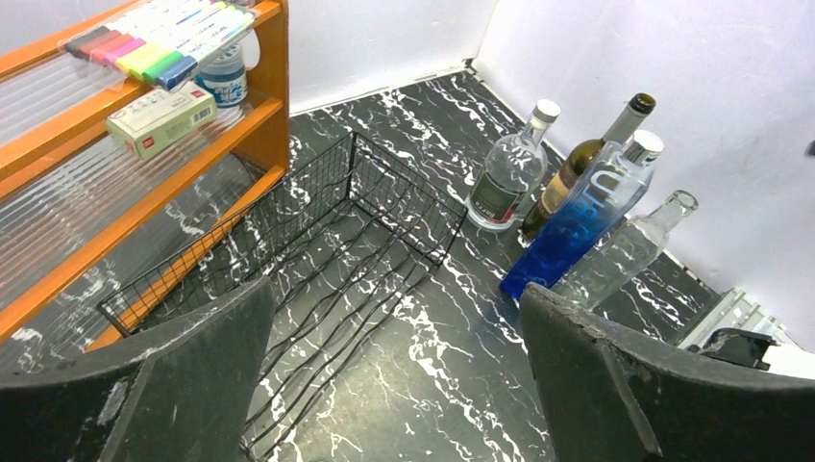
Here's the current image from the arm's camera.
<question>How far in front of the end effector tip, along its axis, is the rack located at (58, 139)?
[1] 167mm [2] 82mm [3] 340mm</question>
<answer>[1]</answer>
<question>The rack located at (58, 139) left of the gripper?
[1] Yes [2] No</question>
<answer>[1]</answer>
